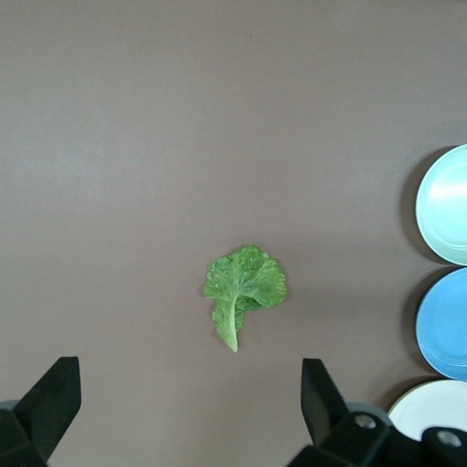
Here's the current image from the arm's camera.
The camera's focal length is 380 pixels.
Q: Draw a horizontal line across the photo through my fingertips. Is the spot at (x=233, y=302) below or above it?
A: Above.
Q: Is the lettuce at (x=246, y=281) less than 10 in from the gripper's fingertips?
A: No.
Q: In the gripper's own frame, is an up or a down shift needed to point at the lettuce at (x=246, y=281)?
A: Down.
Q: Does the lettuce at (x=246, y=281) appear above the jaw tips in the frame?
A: Yes.
